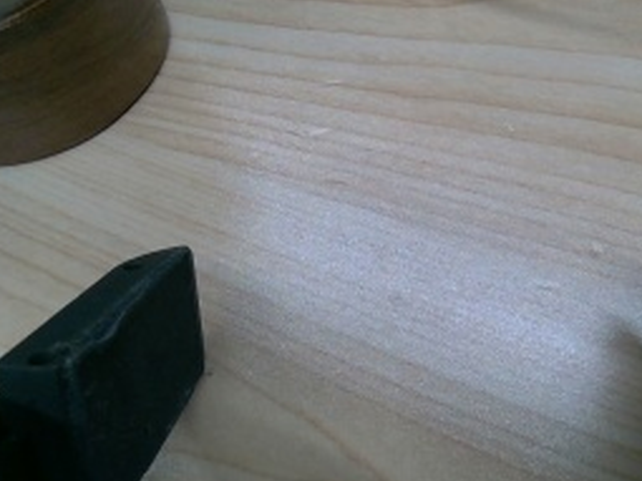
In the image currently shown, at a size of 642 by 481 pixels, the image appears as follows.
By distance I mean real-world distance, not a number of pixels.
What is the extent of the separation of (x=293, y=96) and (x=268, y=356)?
0.206 ft

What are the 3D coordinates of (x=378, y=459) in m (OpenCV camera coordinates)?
(0.010, 0.037, 0.092)

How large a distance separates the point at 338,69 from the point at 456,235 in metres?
0.053

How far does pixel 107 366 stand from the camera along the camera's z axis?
0.222ft

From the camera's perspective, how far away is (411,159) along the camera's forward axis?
0.394ft

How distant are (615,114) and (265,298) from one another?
0.090 metres

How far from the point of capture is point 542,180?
11.5 cm

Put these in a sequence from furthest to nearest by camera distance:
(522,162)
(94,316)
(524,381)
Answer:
(522,162) → (524,381) → (94,316)

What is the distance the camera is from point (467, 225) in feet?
0.365

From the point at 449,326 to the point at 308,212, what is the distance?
3.8cm

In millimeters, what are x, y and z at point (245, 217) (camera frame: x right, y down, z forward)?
(-15, -5, 117)

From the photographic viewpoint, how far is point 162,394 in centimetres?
8.0

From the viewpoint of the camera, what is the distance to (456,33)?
0.450ft

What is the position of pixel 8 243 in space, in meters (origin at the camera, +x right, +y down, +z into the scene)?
(-0.064, 0.001, 0.120)

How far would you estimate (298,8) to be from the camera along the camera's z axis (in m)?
0.146

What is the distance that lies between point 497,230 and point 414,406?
0.040m

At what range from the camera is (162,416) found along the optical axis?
8.0cm

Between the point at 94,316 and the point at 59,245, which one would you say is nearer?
the point at 94,316

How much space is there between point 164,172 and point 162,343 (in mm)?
55

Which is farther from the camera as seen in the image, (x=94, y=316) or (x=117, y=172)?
(x=117, y=172)

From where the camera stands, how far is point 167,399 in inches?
3.20

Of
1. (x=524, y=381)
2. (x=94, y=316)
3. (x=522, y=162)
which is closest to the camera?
(x=94, y=316)
